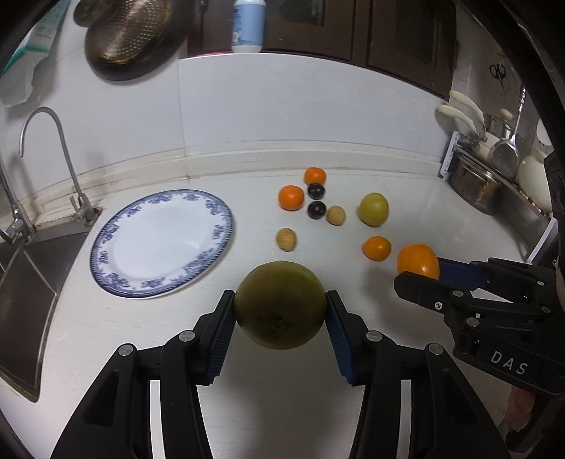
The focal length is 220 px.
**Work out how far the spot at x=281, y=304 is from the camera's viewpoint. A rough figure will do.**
Roughly 4 inches.

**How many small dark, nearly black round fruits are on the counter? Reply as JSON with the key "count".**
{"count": 2}

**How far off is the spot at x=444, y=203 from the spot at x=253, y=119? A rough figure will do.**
Close to 19 inches.

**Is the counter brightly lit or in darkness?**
The counter is brightly lit.

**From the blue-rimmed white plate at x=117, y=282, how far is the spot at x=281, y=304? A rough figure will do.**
~9 inches

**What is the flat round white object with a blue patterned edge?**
It is a plate.

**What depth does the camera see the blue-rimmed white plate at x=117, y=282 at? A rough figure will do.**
That's 8 inches.

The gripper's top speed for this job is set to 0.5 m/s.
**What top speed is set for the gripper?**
The gripper's top speed is set to 0.5 m/s.

